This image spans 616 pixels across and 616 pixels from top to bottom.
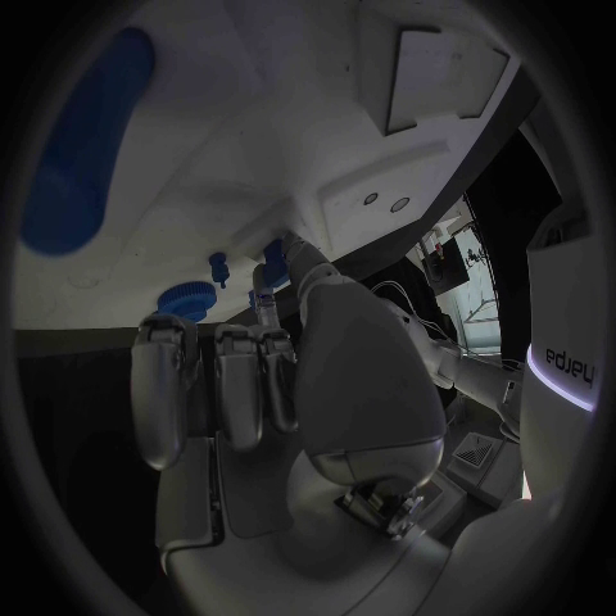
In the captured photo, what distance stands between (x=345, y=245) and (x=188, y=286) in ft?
0.59

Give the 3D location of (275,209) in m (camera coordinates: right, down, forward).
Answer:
(-0.018, -0.052, 0.106)

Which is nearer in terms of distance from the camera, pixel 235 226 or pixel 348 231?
pixel 235 226

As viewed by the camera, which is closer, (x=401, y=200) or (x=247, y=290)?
(x=401, y=200)

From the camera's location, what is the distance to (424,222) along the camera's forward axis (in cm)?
26.6

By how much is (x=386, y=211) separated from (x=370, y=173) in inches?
2.62

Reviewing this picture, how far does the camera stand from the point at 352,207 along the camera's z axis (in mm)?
129

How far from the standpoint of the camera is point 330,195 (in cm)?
10.9

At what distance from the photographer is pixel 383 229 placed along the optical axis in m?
0.20

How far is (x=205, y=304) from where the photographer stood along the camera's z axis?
160 mm

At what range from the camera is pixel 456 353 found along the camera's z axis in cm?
38.0

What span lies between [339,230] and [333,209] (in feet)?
0.13

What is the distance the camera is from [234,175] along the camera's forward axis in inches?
2.81

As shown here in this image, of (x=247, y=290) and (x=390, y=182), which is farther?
(x=247, y=290)

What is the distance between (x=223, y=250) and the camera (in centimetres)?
12.3

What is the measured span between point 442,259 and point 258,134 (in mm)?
1718

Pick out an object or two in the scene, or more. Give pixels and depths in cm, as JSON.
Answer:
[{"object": "gear", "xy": [188, 299], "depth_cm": 13.4}]

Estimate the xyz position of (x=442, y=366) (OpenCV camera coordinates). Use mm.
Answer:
(395, 132, 388)
